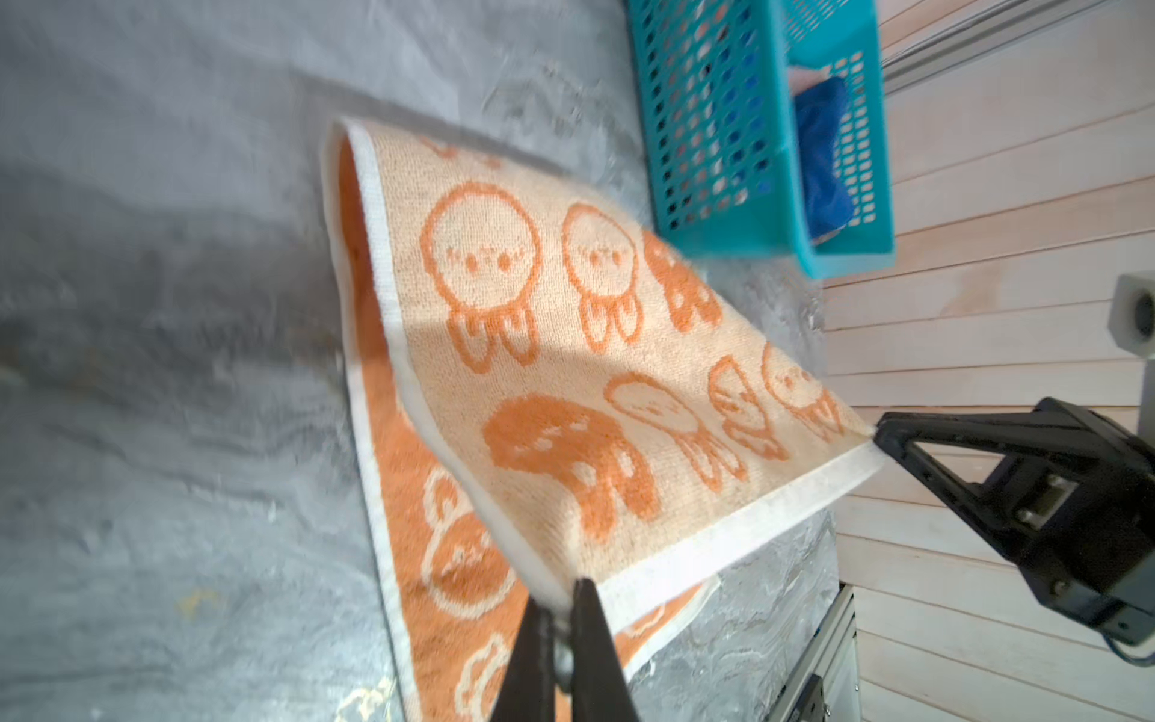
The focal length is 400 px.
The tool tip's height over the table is 101 mm.
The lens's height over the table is 171 mm.
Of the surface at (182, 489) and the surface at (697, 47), the surface at (182, 489) is lower.
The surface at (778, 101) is 104 mm above the table.
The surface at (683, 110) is 41 mm above the table.
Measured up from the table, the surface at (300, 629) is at 0 mm.
